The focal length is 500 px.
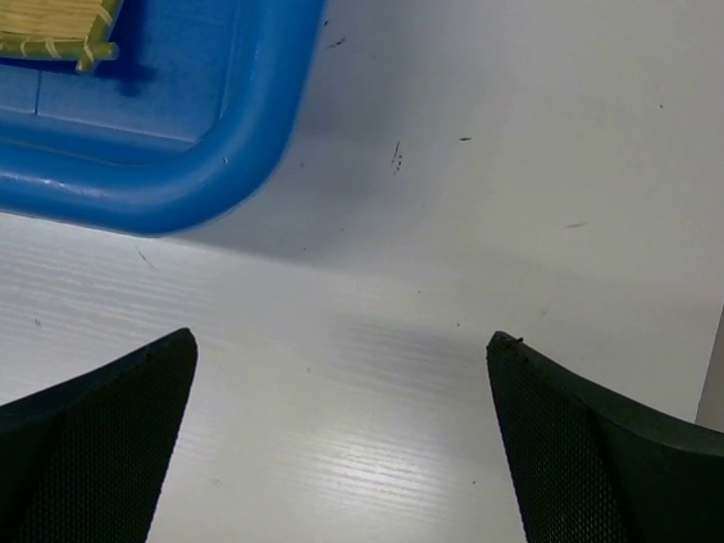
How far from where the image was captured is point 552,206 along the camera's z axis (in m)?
0.314

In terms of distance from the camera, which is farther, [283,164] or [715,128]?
[715,128]

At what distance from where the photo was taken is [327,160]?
11.75 inches

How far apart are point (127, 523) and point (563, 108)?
1.019 feet

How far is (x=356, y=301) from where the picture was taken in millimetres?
305

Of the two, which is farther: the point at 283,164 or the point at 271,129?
the point at 283,164

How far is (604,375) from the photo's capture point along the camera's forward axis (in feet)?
1.062

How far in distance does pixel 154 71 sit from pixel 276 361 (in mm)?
182

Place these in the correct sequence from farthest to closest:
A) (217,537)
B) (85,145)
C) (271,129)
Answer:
(217,537) > (85,145) > (271,129)

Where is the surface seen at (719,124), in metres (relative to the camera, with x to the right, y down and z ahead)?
(0.229, -0.094, 0.321)

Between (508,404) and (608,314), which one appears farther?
(608,314)

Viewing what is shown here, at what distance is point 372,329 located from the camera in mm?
307

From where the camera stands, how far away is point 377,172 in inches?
11.88

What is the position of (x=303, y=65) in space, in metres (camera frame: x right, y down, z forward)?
(-0.018, -0.064, 0.156)

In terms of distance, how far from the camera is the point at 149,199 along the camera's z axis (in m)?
0.151

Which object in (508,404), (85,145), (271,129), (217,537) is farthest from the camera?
(217,537)

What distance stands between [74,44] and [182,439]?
8.86 inches

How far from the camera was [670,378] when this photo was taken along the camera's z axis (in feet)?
1.077

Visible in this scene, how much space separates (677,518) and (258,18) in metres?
0.158

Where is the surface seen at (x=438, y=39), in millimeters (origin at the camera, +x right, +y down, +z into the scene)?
(46, -139, 301)

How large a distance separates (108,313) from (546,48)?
1.008 feet

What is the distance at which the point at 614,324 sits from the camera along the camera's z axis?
0.322m

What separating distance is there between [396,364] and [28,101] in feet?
0.853
